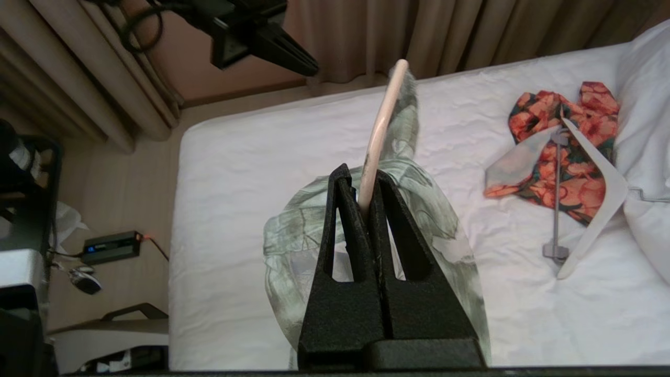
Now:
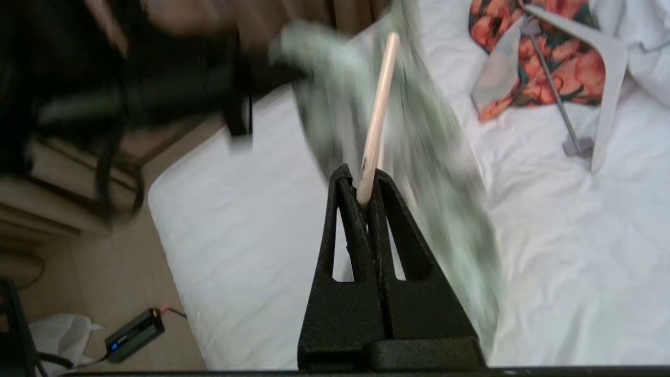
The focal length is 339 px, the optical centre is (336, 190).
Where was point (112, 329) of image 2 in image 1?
[96, 233]
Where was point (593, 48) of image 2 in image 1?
[602, 178]
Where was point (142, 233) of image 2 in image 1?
[158, 165]
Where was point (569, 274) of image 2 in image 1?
[500, 351]
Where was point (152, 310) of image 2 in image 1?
[136, 233]
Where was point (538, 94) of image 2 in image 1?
[542, 195]
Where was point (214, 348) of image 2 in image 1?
[181, 281]
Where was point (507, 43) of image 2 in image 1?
[535, 142]
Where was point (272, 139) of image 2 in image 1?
[307, 134]
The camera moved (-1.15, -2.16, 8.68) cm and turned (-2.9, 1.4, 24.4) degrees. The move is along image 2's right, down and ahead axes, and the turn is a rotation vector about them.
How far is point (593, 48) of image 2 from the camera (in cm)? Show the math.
Same point in image 1: (602, 178)
Lens distortion: small
With the camera's turn undone = (602, 178) rotated by (2.9, -1.4, -24.4) degrees = (560, 55)
Shift in x = 560 - 593 = -33 px
Pixels from centre = 560 - 336 = 224 px
Depth = (focal length * move right - pixels from centre * move ahead) / shift = (339 * (-1.15) - 224 * 8.68) / (-33) = (-389.85 - 1944.32) / (-33) = -2334.17 / (-33) = 70.7 cm
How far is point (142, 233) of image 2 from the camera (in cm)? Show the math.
Same point in image 1: (158, 165)
Lens distortion: small
With the camera's turn undone = (158, 165) rotated by (2.9, -1.4, -24.4) degrees = (150, 226)
Shift in x = 150 - 142 = 8 px, too small to triangulate
Depth ~ 157.7 cm
